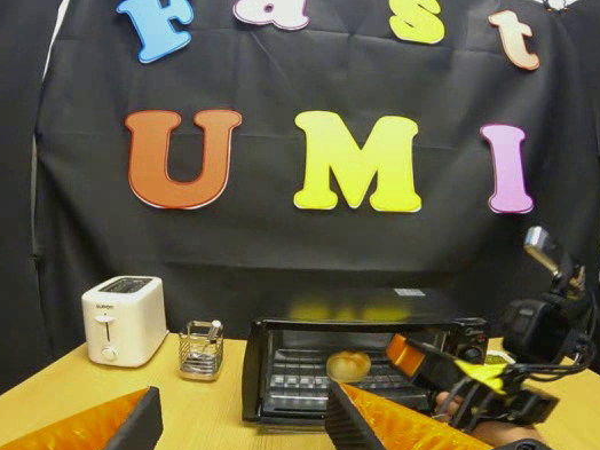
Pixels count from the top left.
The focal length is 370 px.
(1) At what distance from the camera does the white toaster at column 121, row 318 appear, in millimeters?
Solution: About 543mm from the camera.
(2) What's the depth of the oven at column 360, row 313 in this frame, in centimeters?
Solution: Estimated at 46.6cm.
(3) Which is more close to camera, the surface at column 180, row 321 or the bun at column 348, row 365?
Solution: I'd say the bun at column 348, row 365.
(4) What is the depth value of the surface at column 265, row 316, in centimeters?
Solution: The surface at column 265, row 316 sits about 43.1cm away.
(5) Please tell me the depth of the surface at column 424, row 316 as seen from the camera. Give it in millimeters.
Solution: About 452mm from the camera.
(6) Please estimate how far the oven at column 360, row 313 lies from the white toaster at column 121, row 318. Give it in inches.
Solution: Approximately 15.3in.
